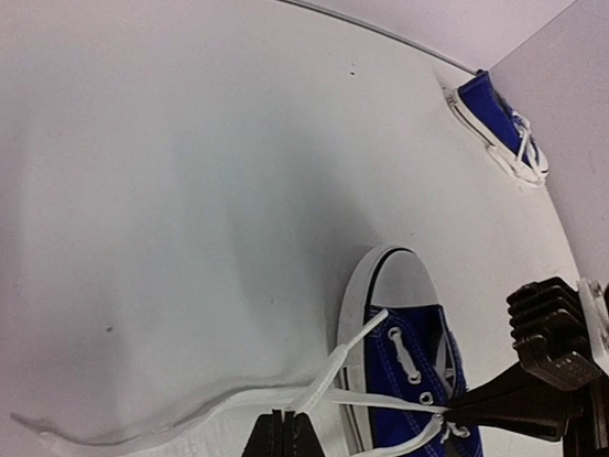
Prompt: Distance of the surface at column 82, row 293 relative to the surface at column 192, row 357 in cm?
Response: Straight line: 7.6 cm.

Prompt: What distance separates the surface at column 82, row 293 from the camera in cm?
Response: Estimated at 18.7 cm.

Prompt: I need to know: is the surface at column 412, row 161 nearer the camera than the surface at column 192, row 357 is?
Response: no

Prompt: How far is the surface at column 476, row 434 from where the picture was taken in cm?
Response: Somewhere near 21.3 cm.

